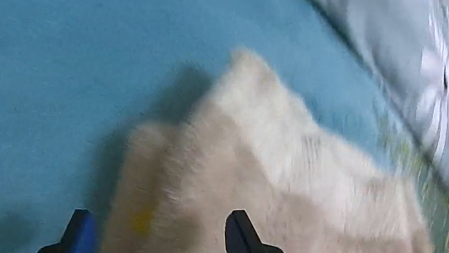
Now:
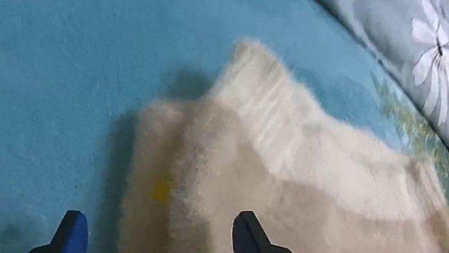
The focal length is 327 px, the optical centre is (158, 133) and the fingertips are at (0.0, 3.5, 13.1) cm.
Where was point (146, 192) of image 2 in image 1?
[135, 196]
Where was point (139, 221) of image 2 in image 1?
[124, 229]
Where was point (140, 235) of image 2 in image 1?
[125, 242]
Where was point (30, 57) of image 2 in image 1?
[24, 58]
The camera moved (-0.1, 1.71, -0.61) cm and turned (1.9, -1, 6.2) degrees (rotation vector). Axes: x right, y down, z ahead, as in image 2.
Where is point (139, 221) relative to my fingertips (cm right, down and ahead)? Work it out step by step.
Match in image 1: (124, 229)
Lens distortion: too large to triangulate
Estimated depth ≈ 16.2 cm
Right of the camera = (x − centre x) × depth ÷ focal length = (139 − 158) × 16.2 ÷ 327 = -0.9 cm
Down from the camera = (y − centre y) × depth ÷ focal length = (221 − 133) × 16.2 ÷ 327 = 4.4 cm
From the fingertips = (right, down, depth) − fingertips = (-0.9, 4.4, 16.2) − (0.0, 3.5, 13.1) = (-0.9, 0.9, 3.1) cm
Between the fingers? no
